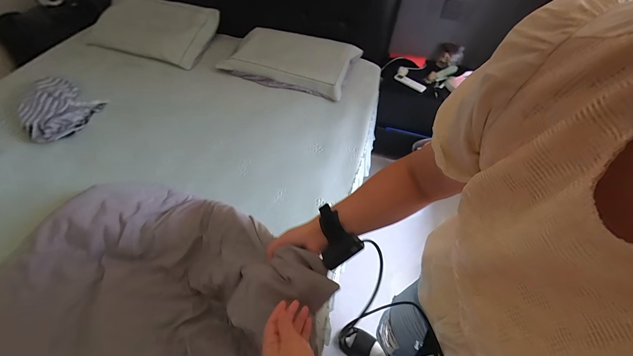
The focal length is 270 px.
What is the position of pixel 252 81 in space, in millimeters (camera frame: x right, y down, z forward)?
(-314, -475, 1309)

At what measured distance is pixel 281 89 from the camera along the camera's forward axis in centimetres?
130.8

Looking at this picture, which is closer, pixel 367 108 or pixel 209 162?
pixel 209 162

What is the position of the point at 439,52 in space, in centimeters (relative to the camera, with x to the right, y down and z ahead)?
(70.2, -71.3, 151.3)

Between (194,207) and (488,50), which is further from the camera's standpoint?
(488,50)

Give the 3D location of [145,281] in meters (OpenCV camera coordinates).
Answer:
(-0.450, 0.272, 0.700)

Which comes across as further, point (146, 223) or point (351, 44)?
point (351, 44)

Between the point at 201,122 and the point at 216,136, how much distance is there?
0.109 meters

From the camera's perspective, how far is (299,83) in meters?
1.318

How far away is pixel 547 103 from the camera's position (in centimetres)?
19.2

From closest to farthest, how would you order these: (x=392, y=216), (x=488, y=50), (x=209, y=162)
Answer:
(x=392, y=216), (x=209, y=162), (x=488, y=50)

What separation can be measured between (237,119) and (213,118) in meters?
0.106

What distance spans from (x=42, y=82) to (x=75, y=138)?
347mm

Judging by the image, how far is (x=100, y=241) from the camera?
0.709 m

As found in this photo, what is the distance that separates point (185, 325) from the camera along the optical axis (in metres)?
0.648

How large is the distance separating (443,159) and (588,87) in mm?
147

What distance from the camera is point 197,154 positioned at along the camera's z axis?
3.535 ft

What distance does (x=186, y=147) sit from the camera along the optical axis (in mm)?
1096

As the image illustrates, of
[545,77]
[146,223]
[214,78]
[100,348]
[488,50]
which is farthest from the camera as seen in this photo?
[488,50]

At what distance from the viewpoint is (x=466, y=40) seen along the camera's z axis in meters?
1.497

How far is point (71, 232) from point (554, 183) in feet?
3.204

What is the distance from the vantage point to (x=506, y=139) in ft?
0.748

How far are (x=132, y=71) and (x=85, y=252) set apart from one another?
1025 mm
